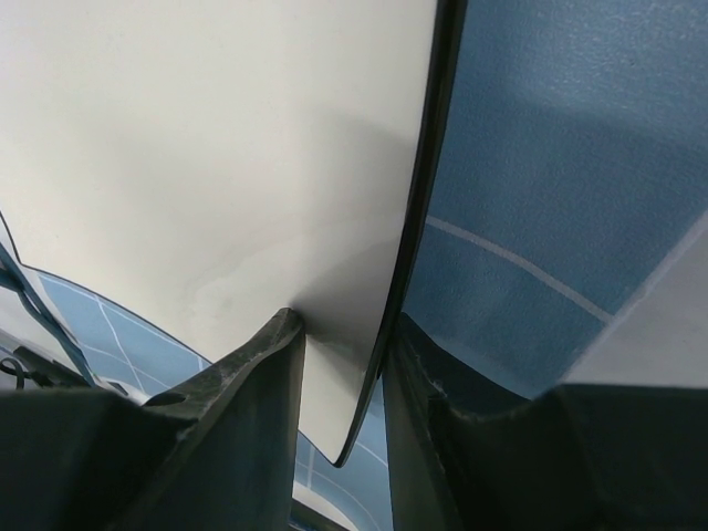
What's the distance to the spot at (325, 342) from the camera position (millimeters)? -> Roughly 160 millimeters
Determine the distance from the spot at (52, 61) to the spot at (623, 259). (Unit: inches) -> Roughly 6.9 inches
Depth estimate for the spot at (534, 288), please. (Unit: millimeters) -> Roughly 119 millimeters
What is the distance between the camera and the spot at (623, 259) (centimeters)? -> Roughly 10.2 centimeters
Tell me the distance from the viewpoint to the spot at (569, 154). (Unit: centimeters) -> Roughly 9.3 centimeters
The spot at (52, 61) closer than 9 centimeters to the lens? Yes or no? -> No
